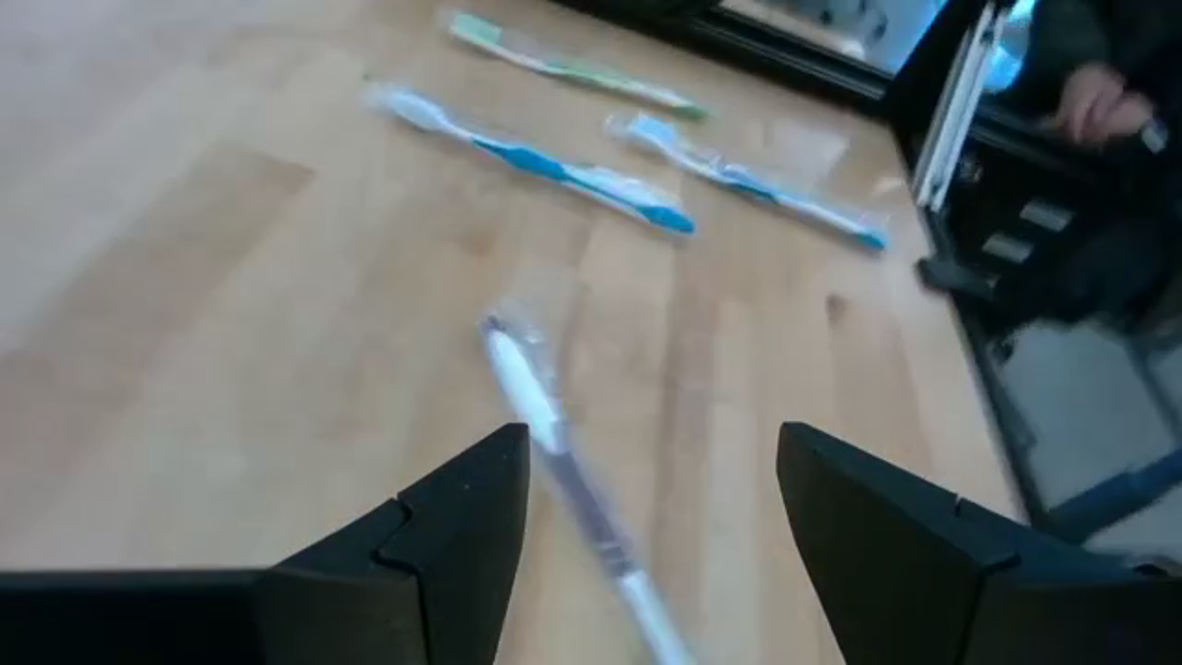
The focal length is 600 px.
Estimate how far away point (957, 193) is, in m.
0.541
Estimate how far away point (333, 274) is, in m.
0.257
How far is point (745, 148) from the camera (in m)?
0.422
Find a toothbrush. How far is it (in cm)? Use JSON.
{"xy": [617, 191], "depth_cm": 33.6}
